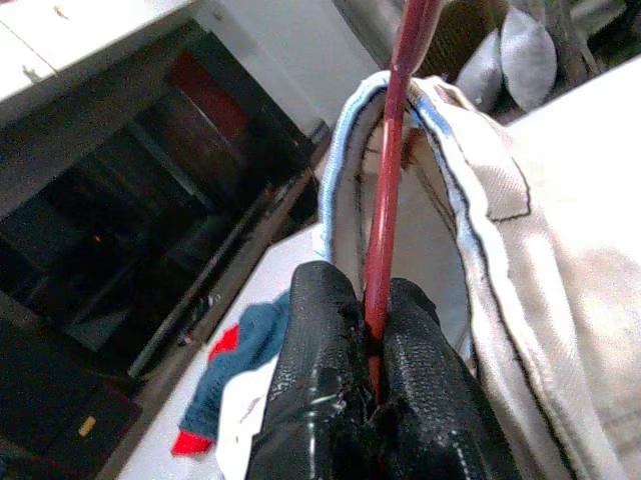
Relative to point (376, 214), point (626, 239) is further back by eleven inches.
